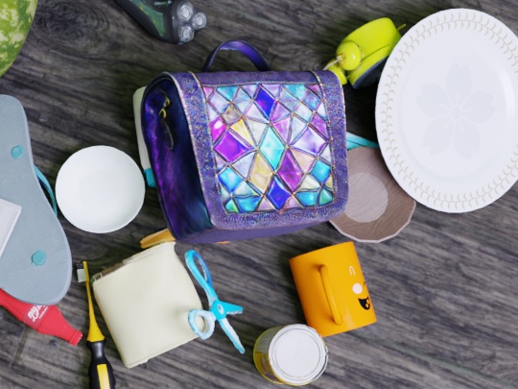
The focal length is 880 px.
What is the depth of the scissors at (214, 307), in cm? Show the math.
Opposite edges: (187, 250), (244, 352)
Real size parallel to the image plane: about 13.2 cm
Apparent size = sqrt((244 - 187)^2 + (352 - 250)^2) = 117 px
Distance = focal length * real size / apparent size = 880 * 13.2 / 117 = 99.3 cm
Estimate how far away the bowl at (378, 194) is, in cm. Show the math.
Opposite edges: (372, 147), (372, 243)
Real size parallel to the image plane: about 11.5 cm
Apparent size = 243 - 147 = 96 px
Distance = focal length * real size / apparent size = 880 * 11.5 / 96 = 105.4 cm
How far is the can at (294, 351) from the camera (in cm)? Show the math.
Opposite edges: (253, 355), (327, 355)
Real size parallel to the image plane: about 8.4 cm
Apparent size = 327 - 253 = 74 px
Distance = focal length * real size / apparent size = 880 * 8.4 / 74 = 99.9 cm
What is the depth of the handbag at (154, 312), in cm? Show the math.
Opposite edges: (126, 258), (170, 351)
Real size parallel to the image plane: about 11.7 cm
Apparent size = sqrt((170 - 126)^2 + (351 - 258)^2) = 103 px
Distance = focal length * real size / apparent size = 880 * 11.7 / 103 = 100.0 cm
